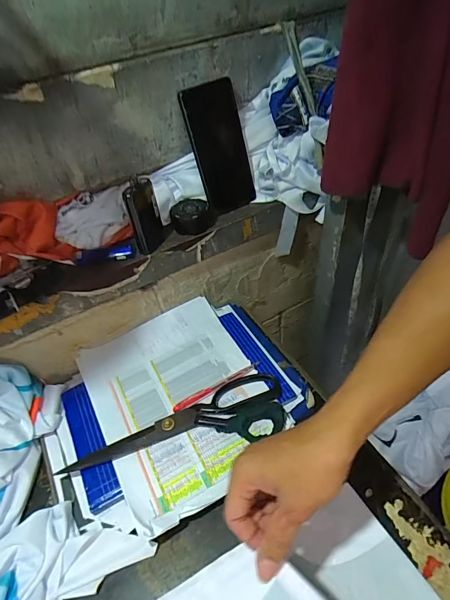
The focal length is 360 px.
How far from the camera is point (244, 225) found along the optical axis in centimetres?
55.1

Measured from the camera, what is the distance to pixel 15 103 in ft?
1.250

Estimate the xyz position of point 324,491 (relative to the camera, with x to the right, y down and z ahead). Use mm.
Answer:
(78, 150, 282)

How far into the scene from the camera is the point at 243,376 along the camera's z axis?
50.7cm

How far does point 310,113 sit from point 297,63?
7.2cm

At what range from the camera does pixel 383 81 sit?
38.1 cm

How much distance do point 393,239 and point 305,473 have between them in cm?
48.3

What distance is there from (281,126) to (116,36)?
227 mm

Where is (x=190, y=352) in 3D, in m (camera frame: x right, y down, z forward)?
(-0.052, 0.080, 0.550)

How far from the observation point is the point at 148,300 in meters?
0.550

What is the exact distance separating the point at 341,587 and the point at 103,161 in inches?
21.87

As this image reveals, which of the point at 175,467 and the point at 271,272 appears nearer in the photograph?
the point at 175,467

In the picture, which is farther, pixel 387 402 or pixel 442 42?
pixel 442 42

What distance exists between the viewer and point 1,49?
365 mm

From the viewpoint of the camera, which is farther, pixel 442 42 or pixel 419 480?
pixel 419 480

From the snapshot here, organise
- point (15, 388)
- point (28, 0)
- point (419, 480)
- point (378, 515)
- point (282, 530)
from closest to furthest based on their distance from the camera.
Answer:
1. point (282, 530)
2. point (28, 0)
3. point (378, 515)
4. point (15, 388)
5. point (419, 480)

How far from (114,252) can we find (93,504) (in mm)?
307

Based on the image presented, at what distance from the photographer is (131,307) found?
1.787 feet

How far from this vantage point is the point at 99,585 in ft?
1.239

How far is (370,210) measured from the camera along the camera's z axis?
525 millimetres

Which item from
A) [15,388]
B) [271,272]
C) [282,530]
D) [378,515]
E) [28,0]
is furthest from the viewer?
[271,272]

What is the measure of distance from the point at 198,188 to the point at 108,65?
0.185m

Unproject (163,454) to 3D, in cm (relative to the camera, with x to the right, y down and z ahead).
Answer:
(-7.6, 19.1, 44.6)
